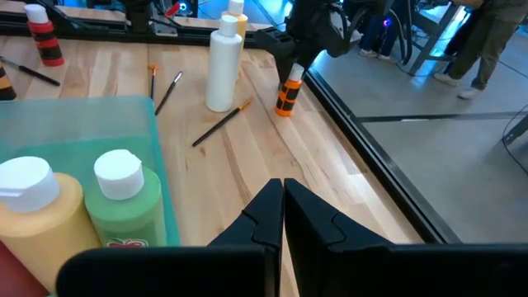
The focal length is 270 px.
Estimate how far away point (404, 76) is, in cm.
305.7
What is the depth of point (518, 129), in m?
2.337
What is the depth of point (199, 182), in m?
0.376
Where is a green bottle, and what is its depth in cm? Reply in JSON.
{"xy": [124, 199], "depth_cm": 17.8}
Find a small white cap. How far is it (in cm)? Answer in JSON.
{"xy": [30, 188], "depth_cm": 14.8}
